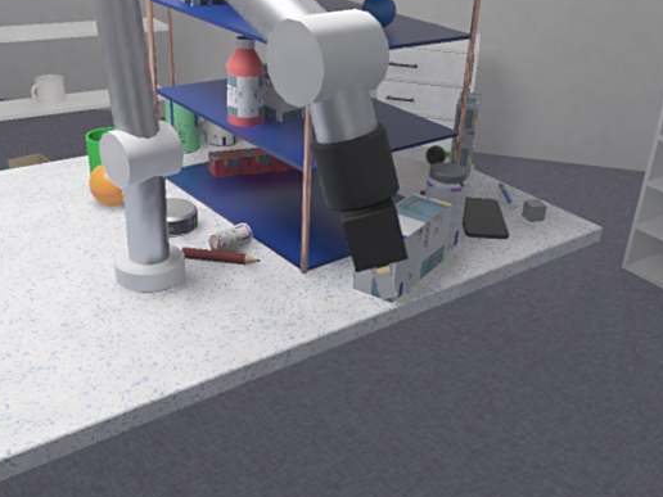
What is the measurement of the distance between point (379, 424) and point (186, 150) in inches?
36.91

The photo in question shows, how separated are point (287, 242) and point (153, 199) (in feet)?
0.83

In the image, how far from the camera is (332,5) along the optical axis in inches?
52.06

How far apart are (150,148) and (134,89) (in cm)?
7.7

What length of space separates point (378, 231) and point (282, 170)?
0.82m

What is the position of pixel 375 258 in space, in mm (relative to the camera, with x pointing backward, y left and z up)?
(-688, -40, -9)

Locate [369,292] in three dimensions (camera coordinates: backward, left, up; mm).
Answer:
(-1095, -55, -63)

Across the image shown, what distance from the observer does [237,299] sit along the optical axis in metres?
1.07

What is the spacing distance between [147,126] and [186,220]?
256 millimetres

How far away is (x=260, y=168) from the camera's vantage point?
4.792 ft

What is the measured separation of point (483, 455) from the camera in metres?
1.96

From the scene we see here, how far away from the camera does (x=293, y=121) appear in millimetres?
1253

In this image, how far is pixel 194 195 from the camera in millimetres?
1361

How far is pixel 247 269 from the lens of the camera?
1.15 meters

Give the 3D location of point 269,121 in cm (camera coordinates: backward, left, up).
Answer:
(-124.6, 10.1, 20.7)

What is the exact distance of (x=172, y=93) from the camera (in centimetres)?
135.6

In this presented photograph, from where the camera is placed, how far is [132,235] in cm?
105.8
